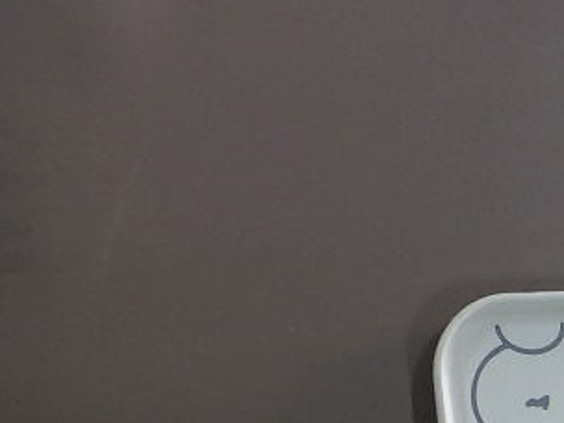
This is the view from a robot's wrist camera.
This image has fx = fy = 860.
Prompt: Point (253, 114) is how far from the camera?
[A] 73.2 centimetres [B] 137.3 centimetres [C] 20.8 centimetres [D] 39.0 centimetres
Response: D

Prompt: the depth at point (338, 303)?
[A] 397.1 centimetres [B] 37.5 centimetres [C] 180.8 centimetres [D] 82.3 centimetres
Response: B

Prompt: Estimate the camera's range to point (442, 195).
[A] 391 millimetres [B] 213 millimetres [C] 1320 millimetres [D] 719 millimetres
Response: A

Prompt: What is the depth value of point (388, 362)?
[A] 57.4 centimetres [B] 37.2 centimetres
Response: B

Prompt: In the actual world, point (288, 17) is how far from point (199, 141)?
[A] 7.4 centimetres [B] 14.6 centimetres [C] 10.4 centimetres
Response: A

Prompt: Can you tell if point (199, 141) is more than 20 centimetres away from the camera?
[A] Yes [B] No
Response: A

